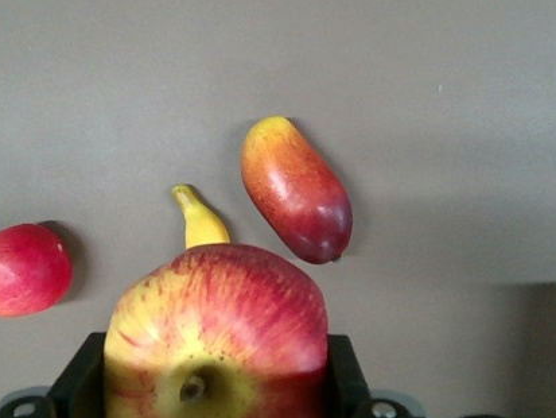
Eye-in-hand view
The apple near (216, 386) and the pinkish-red round fruit near (19, 269) sit about 31.7 centimetres from each other.
Along the camera's viewing axis, the apple near (216, 386) is 13.4 centimetres out.
In terms of distance to the camera, between the pinkish-red round fruit near (19, 269) and point (306, 372) the larger belongs to the pinkish-red round fruit near (19, 269).
The camera sees point (345, 26) at a depth of 42.5 centimetres.
The depth of point (516, 360) minus the depth of point (116, 314) comes out to 31.0 centimetres.
Point (423, 58) is at a depth of 42.7 centimetres.
